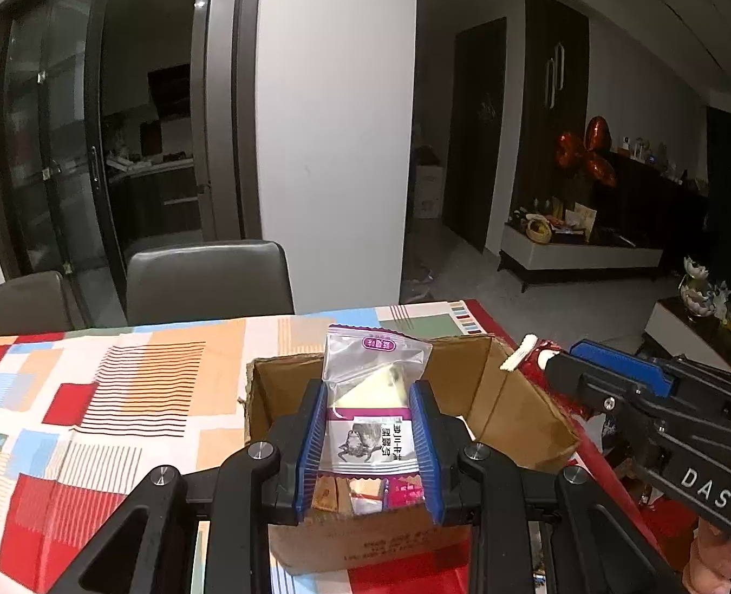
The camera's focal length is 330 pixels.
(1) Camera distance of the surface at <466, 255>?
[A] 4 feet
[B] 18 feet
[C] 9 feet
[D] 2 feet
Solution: [C]
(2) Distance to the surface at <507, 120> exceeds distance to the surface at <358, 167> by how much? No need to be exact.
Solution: 3 feet
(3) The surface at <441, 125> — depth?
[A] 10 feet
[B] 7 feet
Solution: [A]
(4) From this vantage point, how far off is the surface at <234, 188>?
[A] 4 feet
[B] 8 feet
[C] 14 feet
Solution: [A]
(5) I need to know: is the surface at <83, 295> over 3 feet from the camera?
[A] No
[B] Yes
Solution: [B]
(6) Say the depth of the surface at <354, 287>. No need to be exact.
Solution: 5 feet
